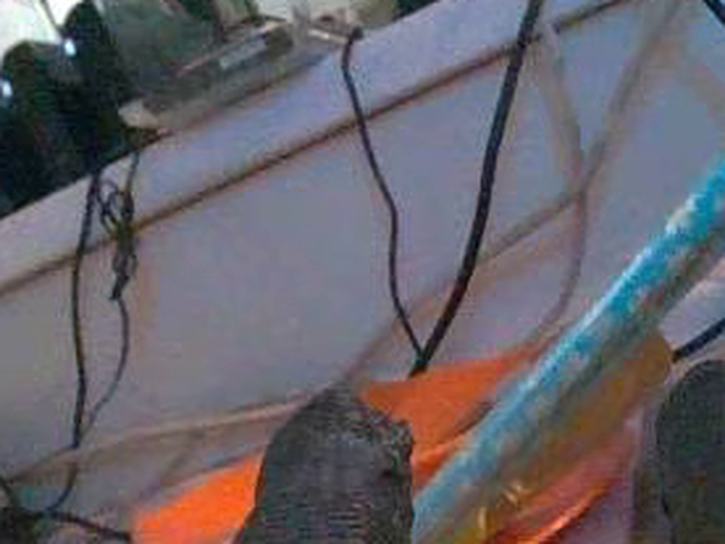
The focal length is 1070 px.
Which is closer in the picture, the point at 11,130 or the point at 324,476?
the point at 324,476

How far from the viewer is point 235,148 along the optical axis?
625 millimetres

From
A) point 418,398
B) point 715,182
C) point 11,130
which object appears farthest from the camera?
point 11,130

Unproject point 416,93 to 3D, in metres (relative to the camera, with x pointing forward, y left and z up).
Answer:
(0.592, -0.030, 0.097)

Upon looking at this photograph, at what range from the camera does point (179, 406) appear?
0.671 metres

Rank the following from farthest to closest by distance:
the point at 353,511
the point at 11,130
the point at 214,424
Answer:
the point at 11,130, the point at 214,424, the point at 353,511

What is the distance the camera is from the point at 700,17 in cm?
54.0

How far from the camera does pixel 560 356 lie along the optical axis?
0.430 ft

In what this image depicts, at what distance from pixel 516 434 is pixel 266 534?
64 millimetres

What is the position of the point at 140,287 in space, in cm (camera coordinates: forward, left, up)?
(66.8, 13.5, -1.1)

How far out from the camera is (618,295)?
12.6 centimetres

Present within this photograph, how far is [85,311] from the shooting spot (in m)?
0.682

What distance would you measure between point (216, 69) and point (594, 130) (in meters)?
0.203

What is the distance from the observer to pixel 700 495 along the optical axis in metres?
0.086

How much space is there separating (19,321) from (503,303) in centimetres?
31.7

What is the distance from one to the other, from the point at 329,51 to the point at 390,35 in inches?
1.35

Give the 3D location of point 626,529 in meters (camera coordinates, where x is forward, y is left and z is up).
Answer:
(0.372, -0.096, -0.094)

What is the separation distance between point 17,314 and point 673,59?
17.11 inches

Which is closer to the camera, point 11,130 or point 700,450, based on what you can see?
point 700,450

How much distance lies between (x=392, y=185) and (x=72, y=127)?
24.8 cm

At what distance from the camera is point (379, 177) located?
602 millimetres

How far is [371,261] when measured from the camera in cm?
61.4

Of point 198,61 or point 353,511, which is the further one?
point 198,61
